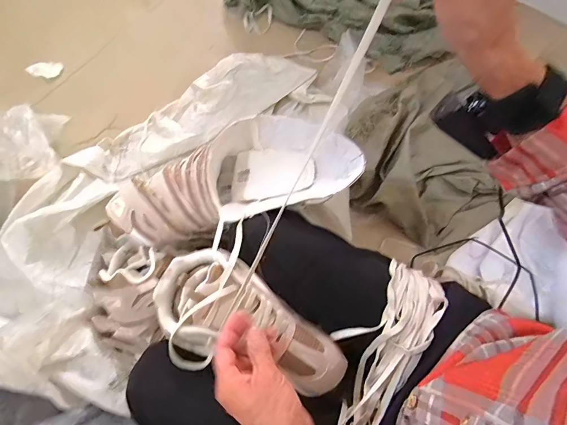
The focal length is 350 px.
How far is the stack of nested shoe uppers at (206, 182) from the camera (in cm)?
54.4
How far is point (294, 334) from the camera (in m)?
0.39
